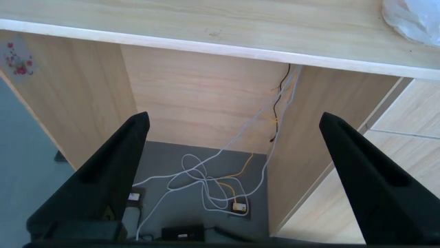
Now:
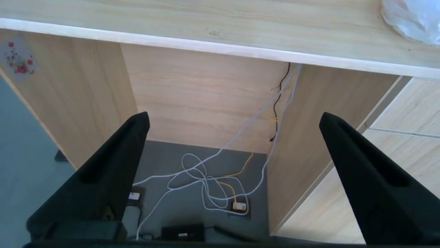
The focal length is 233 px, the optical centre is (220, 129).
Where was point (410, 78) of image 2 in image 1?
[411, 79]
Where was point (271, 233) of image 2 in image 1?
[271, 234]
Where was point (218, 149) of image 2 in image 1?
[219, 150]
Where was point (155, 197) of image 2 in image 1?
[155, 198]
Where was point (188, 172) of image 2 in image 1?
[188, 173]
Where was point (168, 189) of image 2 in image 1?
[168, 189]
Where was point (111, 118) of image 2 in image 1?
[110, 119]
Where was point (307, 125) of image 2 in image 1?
[307, 125]
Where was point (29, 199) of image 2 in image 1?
[29, 200]
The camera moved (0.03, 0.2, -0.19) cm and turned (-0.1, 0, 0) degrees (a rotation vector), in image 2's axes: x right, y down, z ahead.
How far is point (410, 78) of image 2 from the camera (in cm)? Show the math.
Same point in image 1: (411, 79)
Lens distortion: small
Corrected for the turn = (411, 79) rotated by (0.1, 0, 0) degrees = (411, 79)
Disparity in x = 411 - 410 = 1 px, too small to triangulate
Depth ≈ 39.8 cm
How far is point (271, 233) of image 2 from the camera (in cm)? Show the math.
Same point in image 1: (271, 234)
Lens distortion: small
Corrected for the turn = (271, 234) rotated by (0.1, 0, 0) degrees = (271, 234)
Disparity in y = 234 - 233 = 1 px, too small to triangulate
Depth ≈ 108.8 cm
